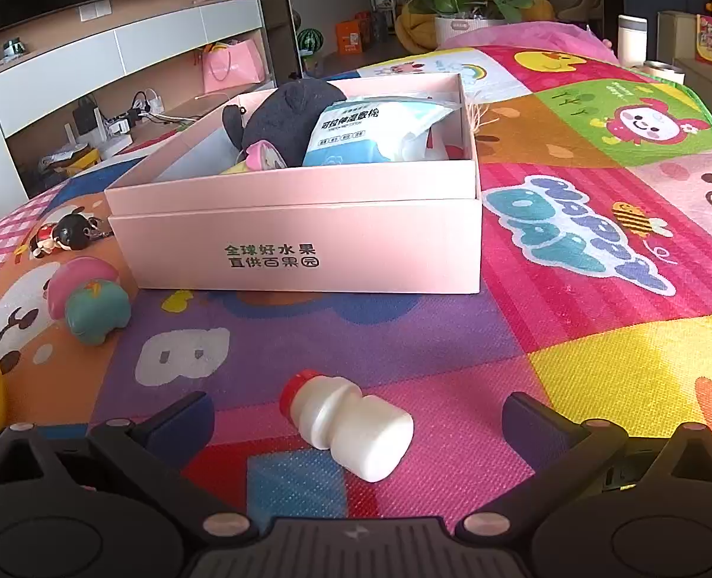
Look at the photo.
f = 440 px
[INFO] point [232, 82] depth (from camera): 83.7 inches
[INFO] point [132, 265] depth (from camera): 9.6 inches
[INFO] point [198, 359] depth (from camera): 8.0 inches
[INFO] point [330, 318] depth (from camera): 8.4 inches
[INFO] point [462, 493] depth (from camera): 5.3 inches
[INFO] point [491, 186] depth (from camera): 11.9 inches
